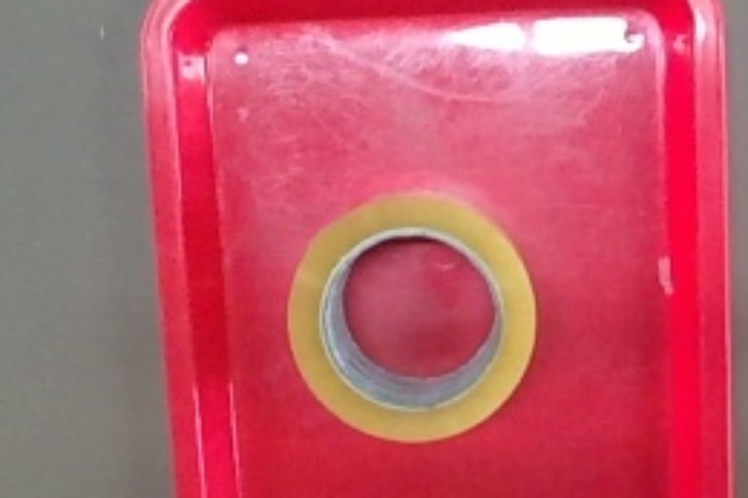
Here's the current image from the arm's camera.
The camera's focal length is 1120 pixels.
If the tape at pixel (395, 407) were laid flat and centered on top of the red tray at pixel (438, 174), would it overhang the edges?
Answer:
no
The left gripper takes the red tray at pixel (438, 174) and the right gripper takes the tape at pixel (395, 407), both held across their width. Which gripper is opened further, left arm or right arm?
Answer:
left arm
